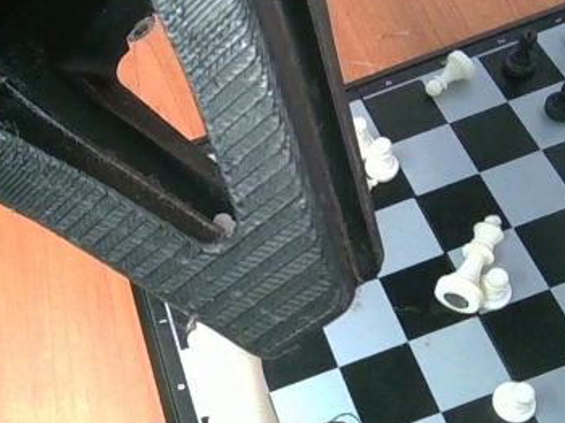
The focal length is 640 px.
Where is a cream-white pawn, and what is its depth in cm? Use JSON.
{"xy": [457, 70], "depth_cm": 31.7}
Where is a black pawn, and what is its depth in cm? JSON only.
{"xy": [562, 105], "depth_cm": 29.8}
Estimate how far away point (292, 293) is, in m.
0.072
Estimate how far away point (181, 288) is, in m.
0.075
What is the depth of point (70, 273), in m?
0.333
